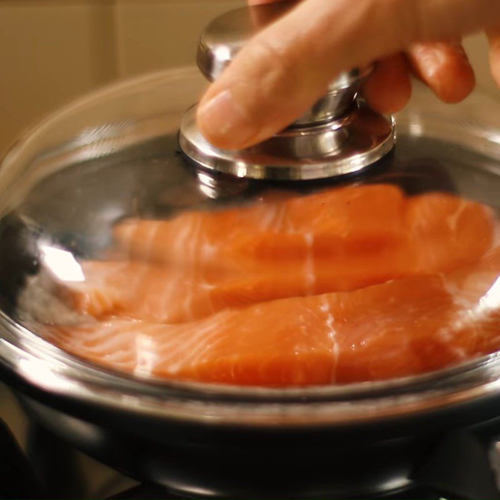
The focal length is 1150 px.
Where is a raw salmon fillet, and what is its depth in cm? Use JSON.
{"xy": [279, 251], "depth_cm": 39.0}
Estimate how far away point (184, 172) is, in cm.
41.5
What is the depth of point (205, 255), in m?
0.39
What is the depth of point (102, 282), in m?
0.39
